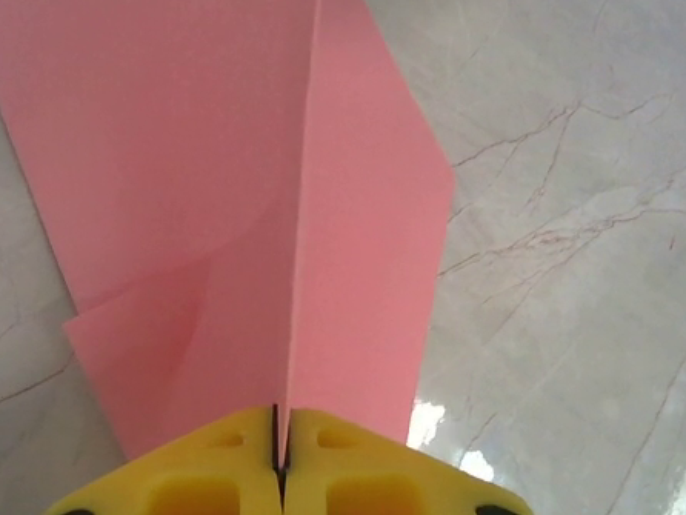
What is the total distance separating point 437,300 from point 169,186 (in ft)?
0.22

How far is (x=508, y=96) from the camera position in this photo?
177 millimetres

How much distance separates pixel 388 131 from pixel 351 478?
0.10 metres

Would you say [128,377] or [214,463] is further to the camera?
[128,377]

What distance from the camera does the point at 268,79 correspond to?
141 millimetres

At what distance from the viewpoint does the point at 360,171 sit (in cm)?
14.7

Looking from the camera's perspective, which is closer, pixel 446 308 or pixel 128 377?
pixel 128 377

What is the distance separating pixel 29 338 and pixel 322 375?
58 millimetres

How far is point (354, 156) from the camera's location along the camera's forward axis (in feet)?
0.48

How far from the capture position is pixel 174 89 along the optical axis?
13.0 cm

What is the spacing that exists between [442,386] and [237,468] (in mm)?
78

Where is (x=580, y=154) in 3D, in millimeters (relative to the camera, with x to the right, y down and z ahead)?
(70, -31, 184)

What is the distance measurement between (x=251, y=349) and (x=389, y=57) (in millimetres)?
87

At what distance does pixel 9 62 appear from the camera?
0.377 feet

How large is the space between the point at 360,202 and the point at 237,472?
0.08 meters

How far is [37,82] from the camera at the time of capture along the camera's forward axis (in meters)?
0.12

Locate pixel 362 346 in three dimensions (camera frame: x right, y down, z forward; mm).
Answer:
(4, 19, 136)

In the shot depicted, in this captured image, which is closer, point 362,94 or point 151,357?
point 151,357

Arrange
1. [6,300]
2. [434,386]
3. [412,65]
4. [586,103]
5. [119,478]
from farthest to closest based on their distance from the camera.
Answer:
[586,103] → [412,65] → [434,386] → [6,300] → [119,478]

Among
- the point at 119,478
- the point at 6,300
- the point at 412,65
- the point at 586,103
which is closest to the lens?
the point at 119,478

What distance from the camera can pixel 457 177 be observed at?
0.16 m

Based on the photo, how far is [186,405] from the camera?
0.378 feet

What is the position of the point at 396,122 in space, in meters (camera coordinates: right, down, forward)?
(0.013, -0.035, 0.156)
